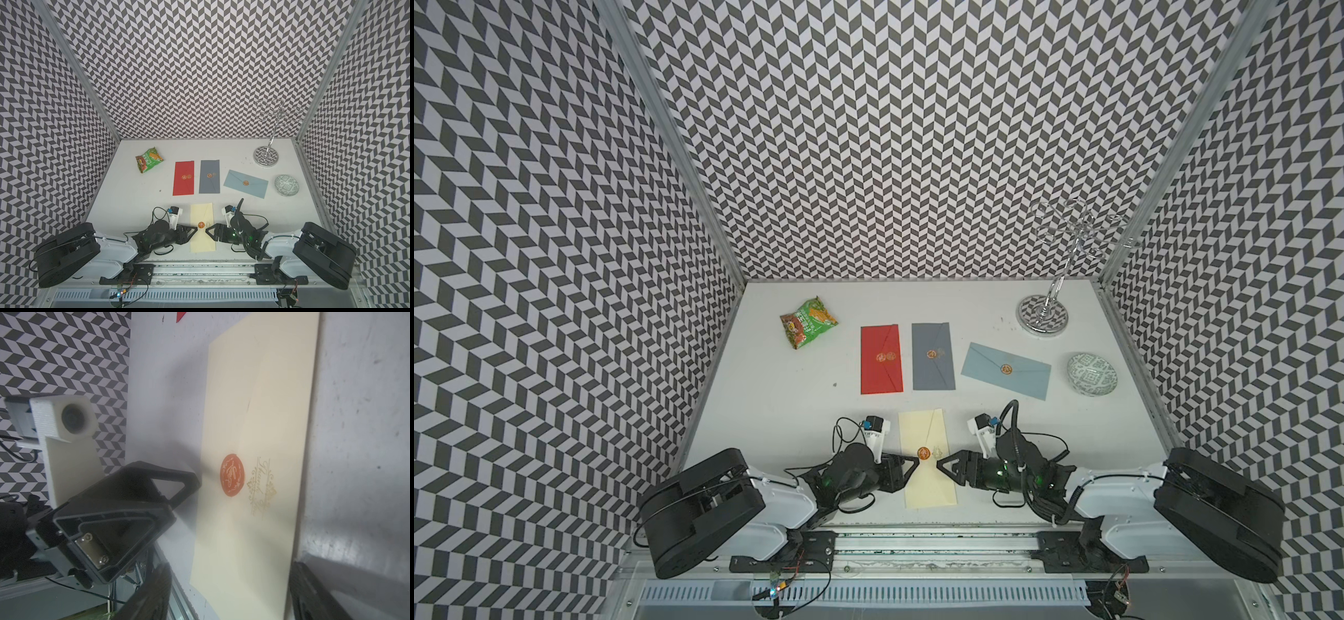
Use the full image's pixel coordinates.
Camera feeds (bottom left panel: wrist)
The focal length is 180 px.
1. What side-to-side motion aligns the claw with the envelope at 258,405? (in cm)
right by 2.3 centimetres
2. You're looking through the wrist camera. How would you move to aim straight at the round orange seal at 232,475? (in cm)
right by 0.8 centimetres, then up by 2.0 centimetres
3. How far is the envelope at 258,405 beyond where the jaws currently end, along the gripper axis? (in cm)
roughly 5.7 centimetres
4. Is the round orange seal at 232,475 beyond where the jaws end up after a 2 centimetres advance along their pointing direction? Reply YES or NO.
YES
